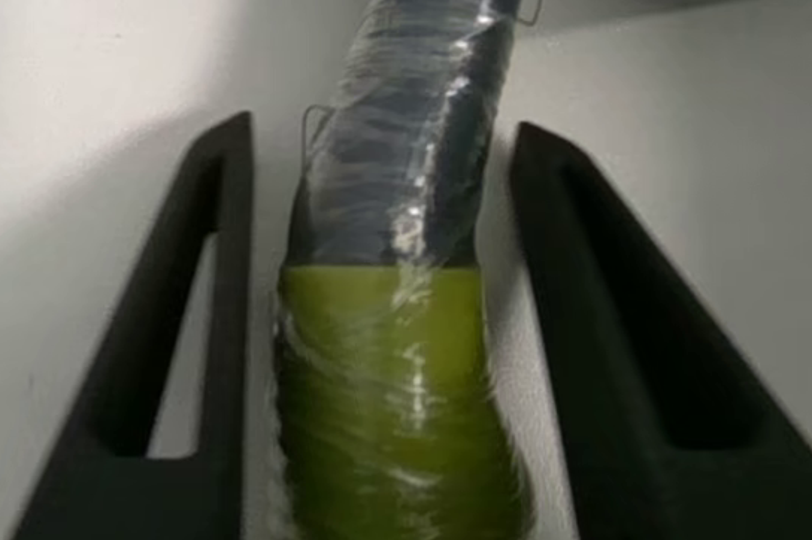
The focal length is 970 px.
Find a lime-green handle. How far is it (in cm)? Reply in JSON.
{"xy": [408, 491], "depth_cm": 8.9}
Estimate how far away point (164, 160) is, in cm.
12.7
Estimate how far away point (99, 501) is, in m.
0.074
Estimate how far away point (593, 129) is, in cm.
13.0
